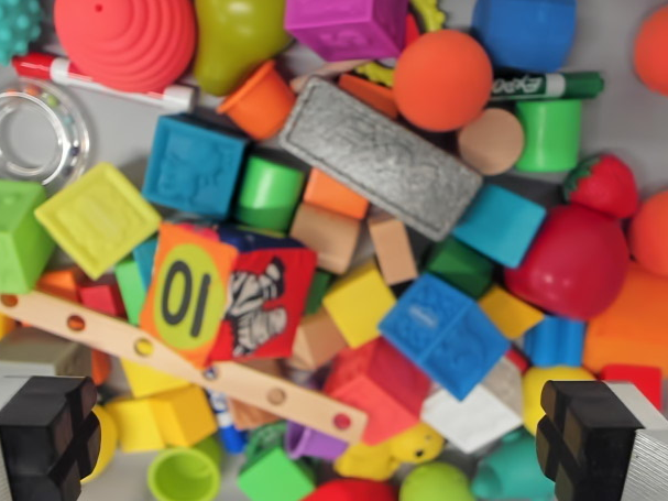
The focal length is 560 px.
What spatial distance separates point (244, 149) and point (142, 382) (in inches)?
7.87

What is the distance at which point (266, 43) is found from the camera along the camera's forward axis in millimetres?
343

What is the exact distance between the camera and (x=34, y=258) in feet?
1.28

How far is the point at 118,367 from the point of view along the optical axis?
454 mm

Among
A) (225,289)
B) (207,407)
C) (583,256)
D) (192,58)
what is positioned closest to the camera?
(225,289)

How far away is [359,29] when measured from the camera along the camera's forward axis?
0.32m

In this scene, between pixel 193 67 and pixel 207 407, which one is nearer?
pixel 193 67

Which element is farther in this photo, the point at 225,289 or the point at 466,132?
the point at 466,132

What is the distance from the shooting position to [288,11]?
327 mm

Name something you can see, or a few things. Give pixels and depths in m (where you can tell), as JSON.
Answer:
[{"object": "orange ball", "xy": [442, 80], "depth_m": 0.326}, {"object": "green pear", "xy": [237, 25], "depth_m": 0.333}, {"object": "clear ring", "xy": [30, 137]}, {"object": "red ribbed dome", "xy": [124, 28], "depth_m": 0.319}, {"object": "lime cup", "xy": [184, 476], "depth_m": 0.468}, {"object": "grey textured brick", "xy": [380, 156], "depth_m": 0.352}]

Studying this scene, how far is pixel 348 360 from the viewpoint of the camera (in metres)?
0.42

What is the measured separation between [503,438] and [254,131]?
310mm

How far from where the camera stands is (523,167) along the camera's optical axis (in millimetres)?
376

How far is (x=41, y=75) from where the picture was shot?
37.9 centimetres

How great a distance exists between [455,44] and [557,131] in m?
0.10

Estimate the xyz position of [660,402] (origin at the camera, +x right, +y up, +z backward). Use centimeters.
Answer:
(24.1, -11.2, -41.0)

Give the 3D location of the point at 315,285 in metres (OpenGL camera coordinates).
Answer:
(-0.014, -0.025, -0.403)

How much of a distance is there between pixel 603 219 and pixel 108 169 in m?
0.33
